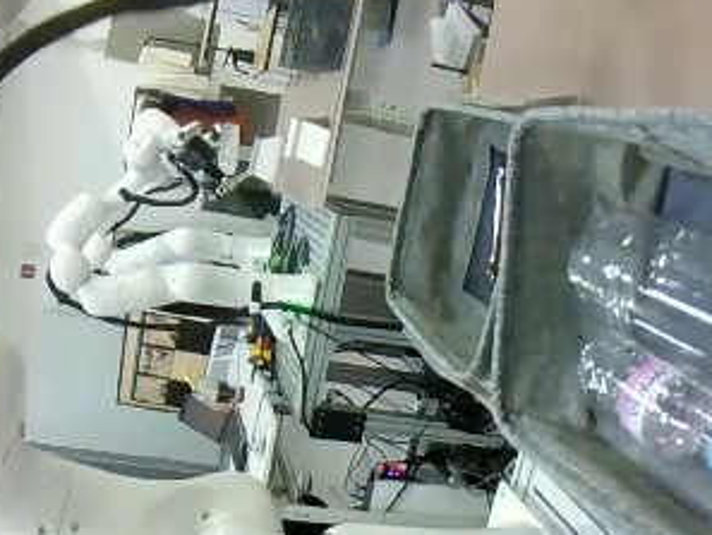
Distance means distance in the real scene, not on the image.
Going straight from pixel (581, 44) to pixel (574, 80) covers 3.4 cm.
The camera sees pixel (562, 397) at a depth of 60.1 cm.
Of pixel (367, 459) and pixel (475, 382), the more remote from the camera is pixel (367, 459).
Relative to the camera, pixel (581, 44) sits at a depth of 75.0 cm.
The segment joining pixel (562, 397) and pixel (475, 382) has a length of 11.5 cm.
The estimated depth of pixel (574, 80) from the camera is 75.6 cm.
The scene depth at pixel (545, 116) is 52.4 cm.
